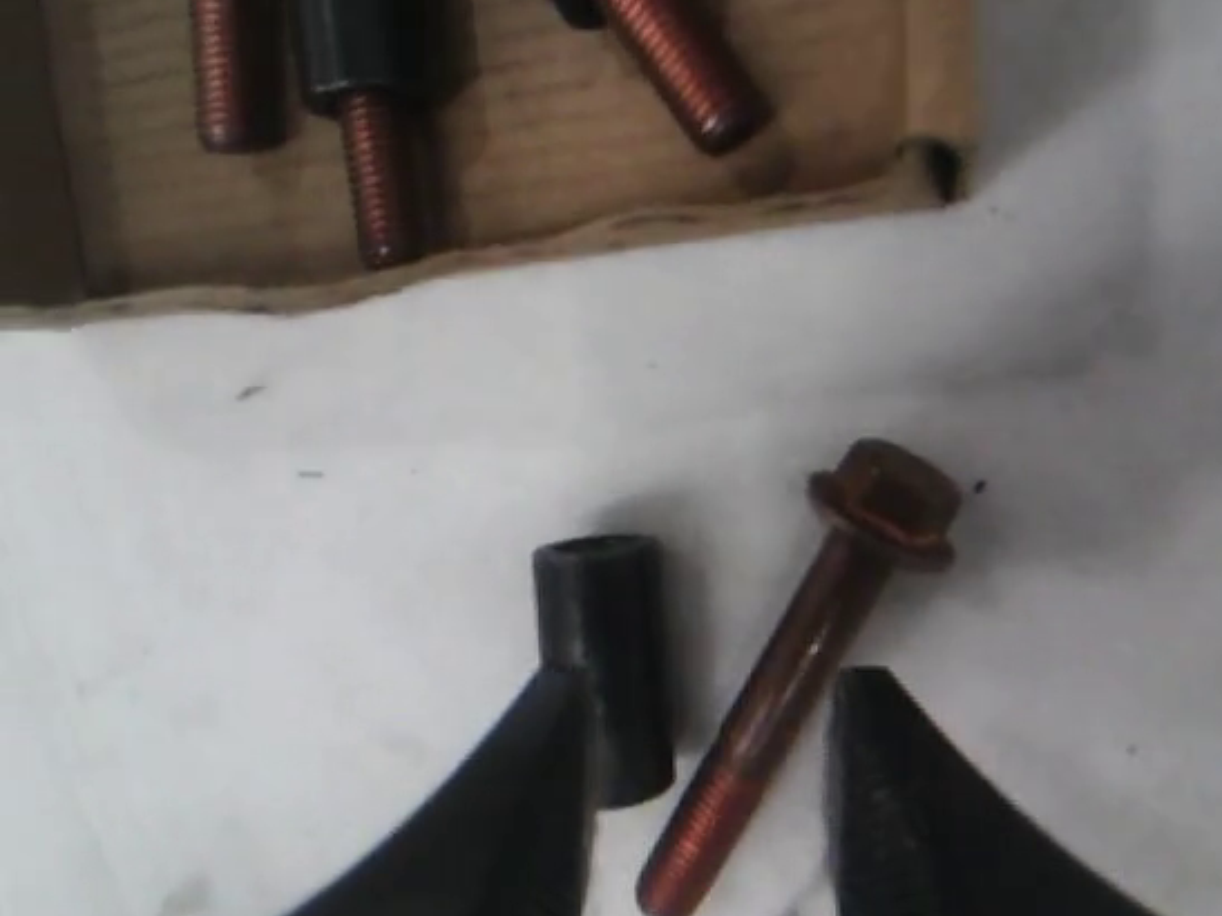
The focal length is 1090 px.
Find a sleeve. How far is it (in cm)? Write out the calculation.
Pixel: (608, 660)
Edge pixels: (597, 535), (614, 807)
Size in the image = √((614 − 597)² + (807 − 535)²) = 273 px
Physical size ≈ 3.7 cm
Distance = focal length × physical size ÷ size in the image = 1090 × 3.7 ÷ 273 = 14.8 cm
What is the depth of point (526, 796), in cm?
8.7
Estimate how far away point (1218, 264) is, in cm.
13.3
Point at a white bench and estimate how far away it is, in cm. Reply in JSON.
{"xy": [1162, 698], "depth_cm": 13.9}
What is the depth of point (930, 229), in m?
0.143
